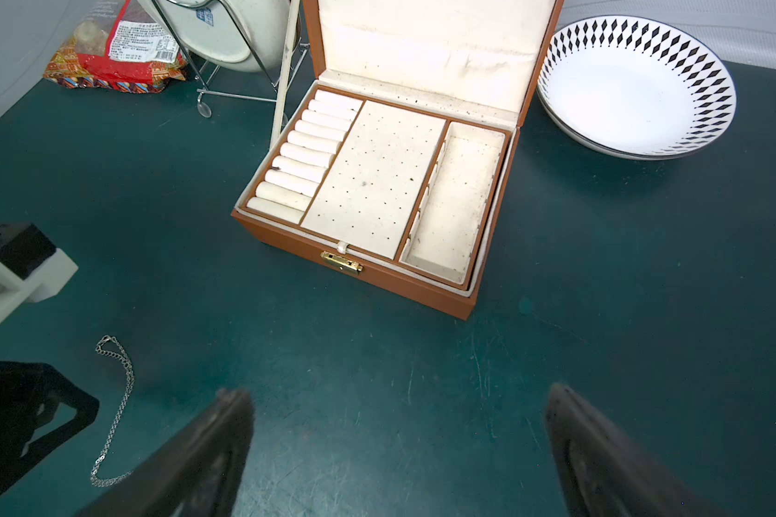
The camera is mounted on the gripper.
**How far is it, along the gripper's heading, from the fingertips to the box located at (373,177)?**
9.1 inches

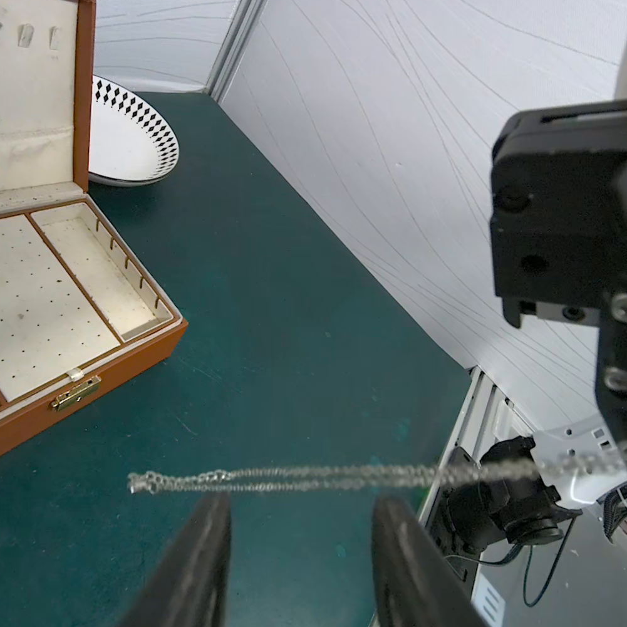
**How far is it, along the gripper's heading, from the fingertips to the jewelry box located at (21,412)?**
6.2 inches

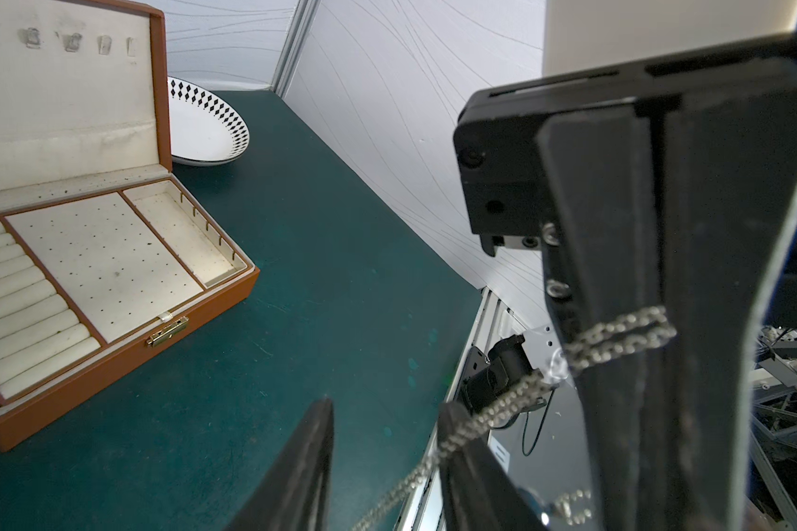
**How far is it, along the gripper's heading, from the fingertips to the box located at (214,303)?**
8.9 inches

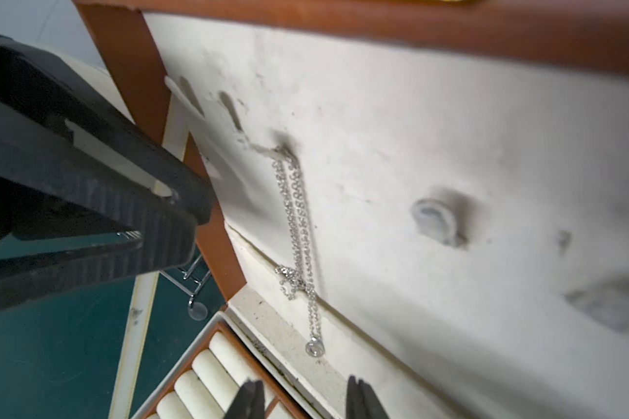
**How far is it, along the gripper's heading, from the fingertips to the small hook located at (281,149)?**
1.4 inches

